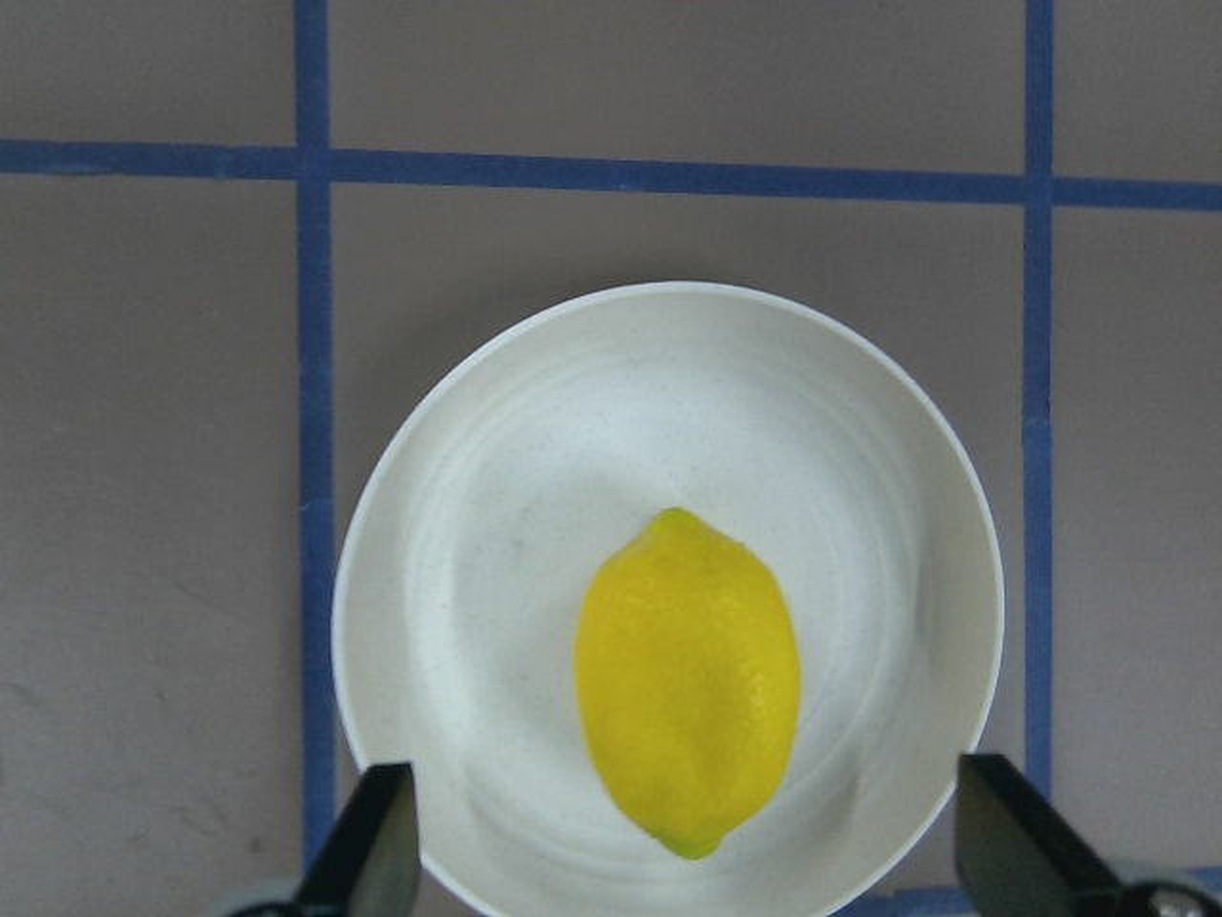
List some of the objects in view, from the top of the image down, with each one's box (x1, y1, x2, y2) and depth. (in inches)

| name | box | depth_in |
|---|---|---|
| white bowl | [332, 283, 1002, 917] | 10.7 |
| yellow lemon | [575, 508, 800, 860] | 8.7 |

